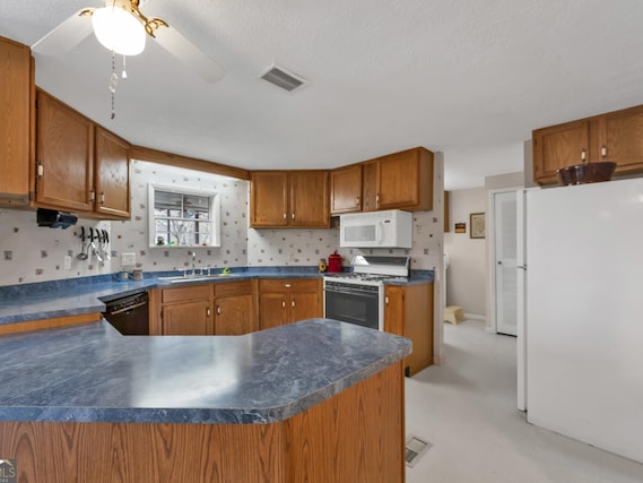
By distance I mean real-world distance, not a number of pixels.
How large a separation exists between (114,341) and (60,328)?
1.85 ft

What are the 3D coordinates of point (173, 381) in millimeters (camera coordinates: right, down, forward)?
(-395, 372, 747)

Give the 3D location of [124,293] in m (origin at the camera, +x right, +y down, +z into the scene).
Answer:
(-1.63, 0.43, 2.30)

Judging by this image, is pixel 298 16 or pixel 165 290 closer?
pixel 298 16

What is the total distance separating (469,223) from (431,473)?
4302 millimetres

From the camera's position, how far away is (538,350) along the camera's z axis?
6.91 ft

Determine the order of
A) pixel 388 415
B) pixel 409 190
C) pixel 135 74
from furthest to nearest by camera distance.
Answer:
pixel 409 190
pixel 135 74
pixel 388 415

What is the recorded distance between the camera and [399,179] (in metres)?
3.28

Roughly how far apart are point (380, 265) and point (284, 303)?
131 centimetres

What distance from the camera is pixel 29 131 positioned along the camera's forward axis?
1567 mm

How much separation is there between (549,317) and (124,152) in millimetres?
3806

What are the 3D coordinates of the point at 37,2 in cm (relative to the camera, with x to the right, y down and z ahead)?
(-122, -102, 117)

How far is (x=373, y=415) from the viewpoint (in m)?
0.97

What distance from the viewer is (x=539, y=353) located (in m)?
2.10

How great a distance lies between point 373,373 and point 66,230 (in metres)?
2.87

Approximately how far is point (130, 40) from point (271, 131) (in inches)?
67.7

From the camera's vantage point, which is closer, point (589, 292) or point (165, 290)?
point (589, 292)

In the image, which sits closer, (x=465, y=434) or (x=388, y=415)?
(x=388, y=415)

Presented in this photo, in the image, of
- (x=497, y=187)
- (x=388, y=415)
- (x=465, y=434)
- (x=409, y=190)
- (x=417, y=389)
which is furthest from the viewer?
(x=497, y=187)

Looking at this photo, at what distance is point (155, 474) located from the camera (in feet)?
2.19

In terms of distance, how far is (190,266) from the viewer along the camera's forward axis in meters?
3.67

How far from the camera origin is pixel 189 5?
1.22 metres

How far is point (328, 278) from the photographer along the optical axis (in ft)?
11.5
